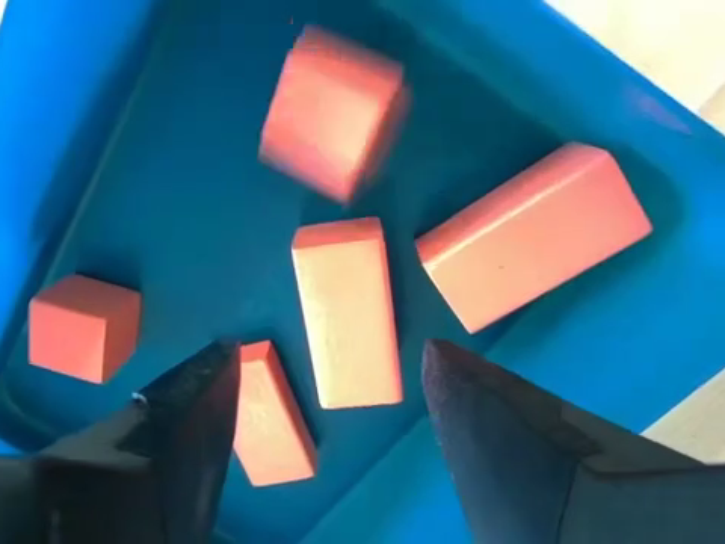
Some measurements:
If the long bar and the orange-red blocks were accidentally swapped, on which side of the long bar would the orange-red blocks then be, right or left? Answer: right
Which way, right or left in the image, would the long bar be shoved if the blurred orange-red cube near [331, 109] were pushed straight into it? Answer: right
